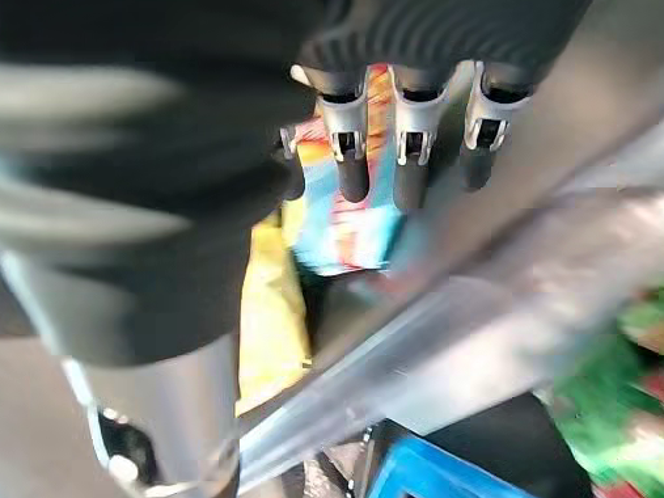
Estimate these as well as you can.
(1) Need depth of the surface at (136, 388) from the camera. Give it in cm. A rough figure will do.
Solution: 7 cm
(2) Depth reading at the surface at (161, 324)? Give it in cm. A rough figure will do.
Solution: 7 cm
(3) Where along the depth axis is the surface at (142, 463), counting from the camera? Give it in cm. A rough figure will do.
Solution: 9 cm
(4) how far away is the surface at (417, 59) from the camera in this shot
Give it in cm. A rough figure will do.
Solution: 8 cm
(5) Where along the depth axis is the surface at (197, 194), counting from the camera? Give it in cm. A rough figure will do.
Solution: 6 cm
(6) depth from camera for the surface at (352, 67)
Give it in cm. A rough figure will do.
Solution: 8 cm
